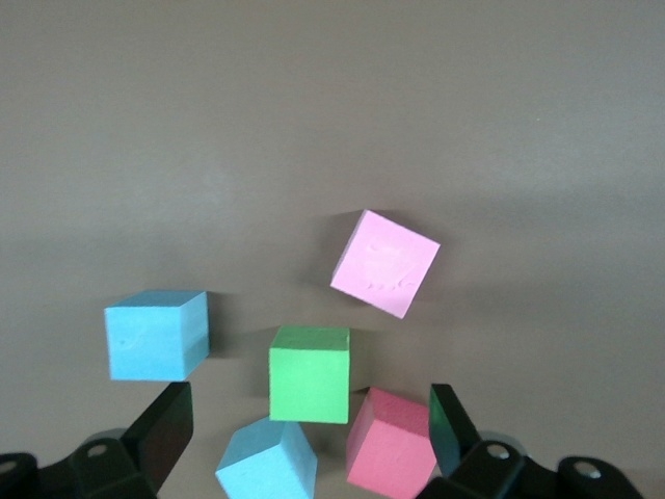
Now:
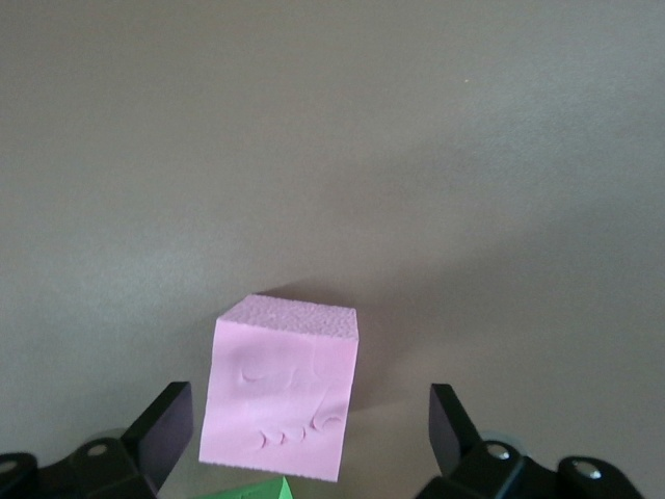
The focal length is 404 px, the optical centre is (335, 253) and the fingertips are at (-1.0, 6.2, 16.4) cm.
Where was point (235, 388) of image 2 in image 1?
[364, 251]
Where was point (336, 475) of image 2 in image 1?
[402, 316]
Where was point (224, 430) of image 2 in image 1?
[352, 272]
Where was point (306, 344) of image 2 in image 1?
[412, 239]
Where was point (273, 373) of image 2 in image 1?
[388, 249]
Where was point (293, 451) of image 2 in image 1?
[384, 295]
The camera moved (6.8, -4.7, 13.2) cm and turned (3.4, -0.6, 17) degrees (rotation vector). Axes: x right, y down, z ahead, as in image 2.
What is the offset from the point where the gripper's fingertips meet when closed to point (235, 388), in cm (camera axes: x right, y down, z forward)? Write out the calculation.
Match in image 1: (364, 251)
Lens distortion: small
With the camera's turn undone = (364, 251) rotated by (-3.4, 0.6, -17) degrees = (370, 266)
Disparity in x = 370 - 235 = 135 px
Pixels from centre = 370 - 335 = 35 px
Depth = (focal length * move right - pixels from centre * move ahead) / disparity = (404 * 6.8 - 35 * 13.2) / 135 = (2747.2 - 462) / 135 = 2285.2 / 135 = 16.9 cm
Right of the camera = (x - centre x) * depth / focal length = (235 - 335) * 16.9 / 404 = -4.2 cm
Down from the camera = (y - centre y) * depth / focal length = (388 - 253) * 16.9 / 404 = 5.6 cm
From the fingertips = (right, down, depth) - fingertips = (-4.2, 5.6, 16.9) - (-1.0, 6.2, 16.4) = (-3.2, -0.6, 0.5) cm
Is that point where the fingertips would close? maybe
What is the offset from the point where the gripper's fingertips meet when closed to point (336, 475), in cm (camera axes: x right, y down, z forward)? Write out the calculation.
Match in image 1: (402, 316)
Lens distortion: small
With the camera's turn undone = (402, 316) rotated by (-3.4, 0.6, -17) degrees = (426, 317)
Disparity in y = 317 - 475 = -158 px
Pixels from centre = 317 - 253 = 64 px
Depth = (focal length * move down - pixels from centre * move ahead) / disparity = (404 * (-4.7) - 64 * 13.2) / (-158) = (-1898.8 - 844.8) / (-158) = -2743.6 / (-158) = 17.4 cm
Right of the camera = (x - centre x) * depth / focal length = (336 - 335) * 17.4 / 404 = 0.0 cm
Down from the camera = (y - centre y) * depth / focal length = (475 - 253) * 17.4 / 404 = 9.6 cm
From the fingertips = (right, down, depth) - fingertips = (0.0, 9.6, 17.4) - (-1.0, 6.2, 16.4) = (1.0, 3.4, 1.0) cm
Is that point where the fingertips would close? no
